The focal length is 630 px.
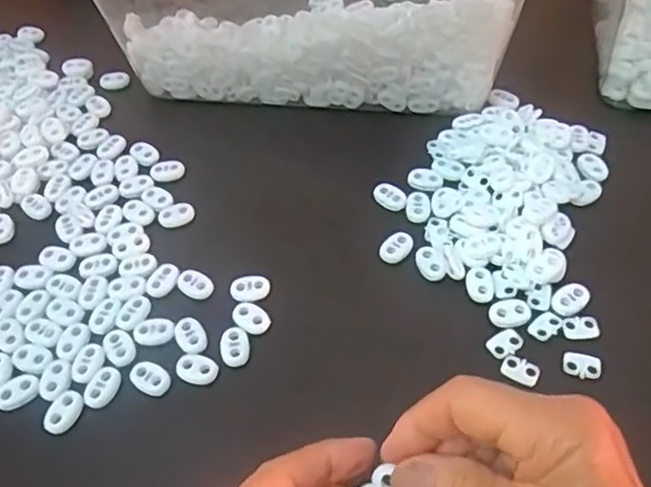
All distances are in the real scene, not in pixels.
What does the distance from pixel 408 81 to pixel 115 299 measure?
0.776 ft

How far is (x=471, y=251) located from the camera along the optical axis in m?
0.37

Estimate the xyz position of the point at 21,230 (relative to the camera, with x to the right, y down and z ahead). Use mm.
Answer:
(-195, -8, 402)

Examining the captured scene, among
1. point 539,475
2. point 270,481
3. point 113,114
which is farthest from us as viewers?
point 113,114

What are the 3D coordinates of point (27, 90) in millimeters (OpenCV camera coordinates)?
(-225, -116, 474)

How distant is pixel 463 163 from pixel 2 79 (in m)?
0.35

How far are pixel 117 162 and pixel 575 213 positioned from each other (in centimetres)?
30.2

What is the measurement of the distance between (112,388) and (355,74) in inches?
9.80

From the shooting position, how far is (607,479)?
0.638ft

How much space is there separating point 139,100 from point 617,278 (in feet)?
1.18

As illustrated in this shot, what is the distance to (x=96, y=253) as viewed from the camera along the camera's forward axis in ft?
1.25

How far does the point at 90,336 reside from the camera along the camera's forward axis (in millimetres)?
348

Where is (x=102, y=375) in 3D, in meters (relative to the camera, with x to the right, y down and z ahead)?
(-0.118, 0.070, 0.332)

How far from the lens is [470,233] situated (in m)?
0.37

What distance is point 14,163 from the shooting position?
424 millimetres

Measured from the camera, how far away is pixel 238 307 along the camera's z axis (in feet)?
1.16

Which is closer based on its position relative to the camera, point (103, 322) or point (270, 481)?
point (270, 481)

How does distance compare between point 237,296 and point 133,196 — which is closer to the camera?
point 237,296

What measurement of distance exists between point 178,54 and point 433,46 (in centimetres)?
17.5

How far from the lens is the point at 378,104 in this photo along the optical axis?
453 mm

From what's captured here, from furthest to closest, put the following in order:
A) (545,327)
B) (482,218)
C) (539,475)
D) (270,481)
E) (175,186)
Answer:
(175,186), (482,218), (545,327), (270,481), (539,475)

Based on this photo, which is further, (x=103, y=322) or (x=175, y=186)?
(x=175, y=186)

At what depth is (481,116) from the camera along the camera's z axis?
0.43 m
